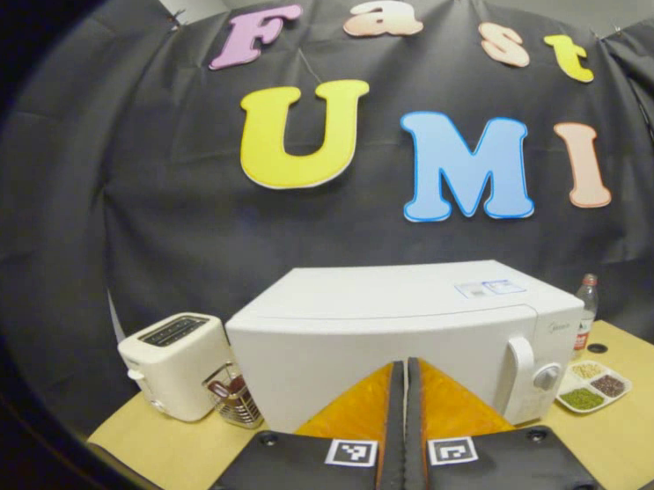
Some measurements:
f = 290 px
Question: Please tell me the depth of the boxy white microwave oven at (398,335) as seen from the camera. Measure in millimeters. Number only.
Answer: 265

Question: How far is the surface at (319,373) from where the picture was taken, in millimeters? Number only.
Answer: 286

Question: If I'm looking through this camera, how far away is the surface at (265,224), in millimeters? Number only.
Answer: 678

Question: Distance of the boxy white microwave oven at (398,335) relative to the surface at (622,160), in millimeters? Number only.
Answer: 1060

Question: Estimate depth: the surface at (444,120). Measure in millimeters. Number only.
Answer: 633

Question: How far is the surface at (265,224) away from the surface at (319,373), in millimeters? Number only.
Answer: 467

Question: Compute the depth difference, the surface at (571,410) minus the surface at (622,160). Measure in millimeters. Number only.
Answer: -250

